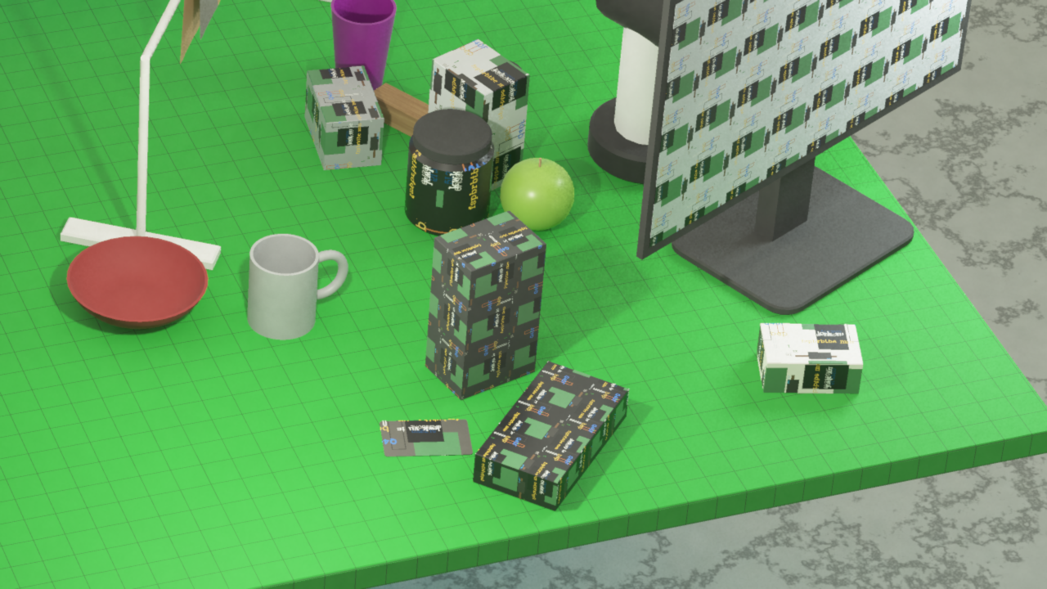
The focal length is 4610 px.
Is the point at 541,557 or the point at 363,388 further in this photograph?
the point at 541,557

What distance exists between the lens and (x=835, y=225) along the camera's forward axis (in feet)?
15.667

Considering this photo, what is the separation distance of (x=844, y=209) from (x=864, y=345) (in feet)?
0.712

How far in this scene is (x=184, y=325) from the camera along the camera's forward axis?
4.581 metres

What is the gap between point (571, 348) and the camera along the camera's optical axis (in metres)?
4.596

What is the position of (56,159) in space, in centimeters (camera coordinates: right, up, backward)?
(-48.6, 14.1, -478.7)

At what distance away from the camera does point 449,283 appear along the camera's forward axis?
14.642 feet

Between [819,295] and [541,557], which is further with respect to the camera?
[541,557]

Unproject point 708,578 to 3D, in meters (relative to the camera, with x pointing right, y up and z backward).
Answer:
(0.230, -0.353, -5.723)

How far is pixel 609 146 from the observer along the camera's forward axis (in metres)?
4.817

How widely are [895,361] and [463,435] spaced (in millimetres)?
459

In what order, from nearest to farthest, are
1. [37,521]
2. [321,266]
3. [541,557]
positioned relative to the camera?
[37,521] → [321,266] → [541,557]

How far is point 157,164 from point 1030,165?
2.007 meters

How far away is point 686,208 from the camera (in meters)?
4.564

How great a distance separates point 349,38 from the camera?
4859 millimetres

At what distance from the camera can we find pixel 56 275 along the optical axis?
4.631 metres

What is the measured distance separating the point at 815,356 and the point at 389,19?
63.2 cm
